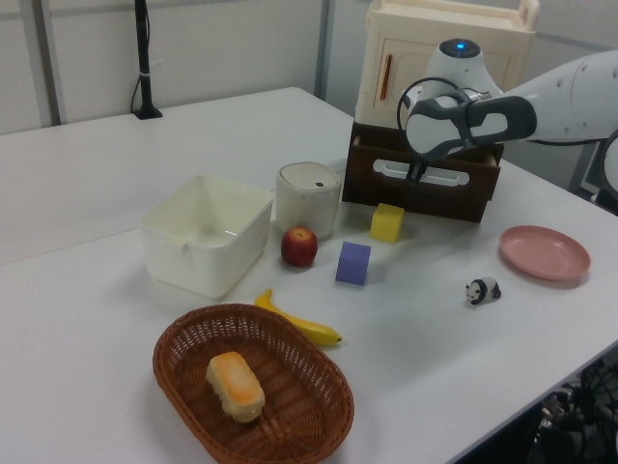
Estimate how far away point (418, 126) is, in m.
0.946
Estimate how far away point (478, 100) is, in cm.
95.3
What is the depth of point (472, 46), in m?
0.978
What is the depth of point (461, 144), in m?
0.896
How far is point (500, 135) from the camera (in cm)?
82.8
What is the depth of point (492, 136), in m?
0.839
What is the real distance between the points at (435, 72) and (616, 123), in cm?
35.8
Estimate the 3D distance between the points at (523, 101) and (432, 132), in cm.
17.1
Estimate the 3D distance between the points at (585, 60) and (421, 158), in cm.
43.8
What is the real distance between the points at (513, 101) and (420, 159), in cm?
37.0
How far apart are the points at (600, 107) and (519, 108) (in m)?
0.105
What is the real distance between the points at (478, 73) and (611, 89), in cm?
29.8
